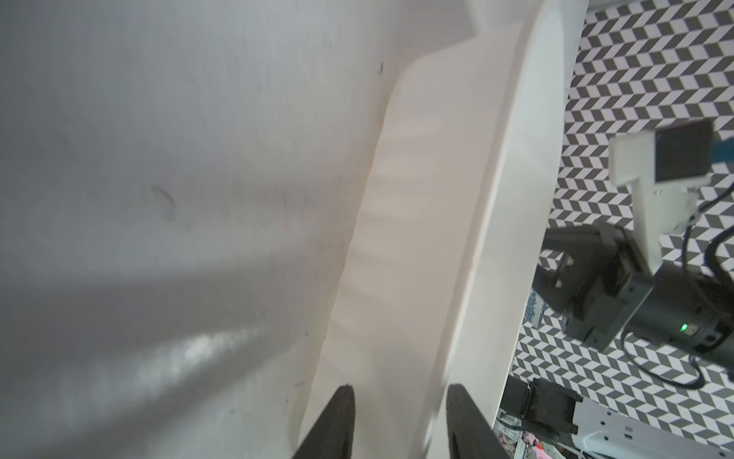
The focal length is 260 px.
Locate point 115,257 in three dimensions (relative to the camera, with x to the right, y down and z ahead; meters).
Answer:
(-0.064, 0.003, 0.060)

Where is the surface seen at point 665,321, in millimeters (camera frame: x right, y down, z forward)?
(201, 53, 184)

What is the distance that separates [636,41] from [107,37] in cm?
87.2

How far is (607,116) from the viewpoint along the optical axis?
23.76 inches

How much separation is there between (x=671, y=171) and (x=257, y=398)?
0.261 metres

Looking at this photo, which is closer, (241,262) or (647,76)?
(241,262)

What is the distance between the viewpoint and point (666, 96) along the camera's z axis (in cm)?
54.6

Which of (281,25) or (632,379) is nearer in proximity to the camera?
(281,25)

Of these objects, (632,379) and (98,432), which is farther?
(632,379)

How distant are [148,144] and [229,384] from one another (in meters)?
0.075

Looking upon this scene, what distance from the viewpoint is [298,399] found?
0.120 meters

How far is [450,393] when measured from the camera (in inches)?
3.36

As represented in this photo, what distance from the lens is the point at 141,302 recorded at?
6.6cm

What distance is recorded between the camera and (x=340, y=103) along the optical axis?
0.099 meters

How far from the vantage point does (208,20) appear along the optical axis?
6.4 cm

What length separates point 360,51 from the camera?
0.101 meters

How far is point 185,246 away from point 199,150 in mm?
25
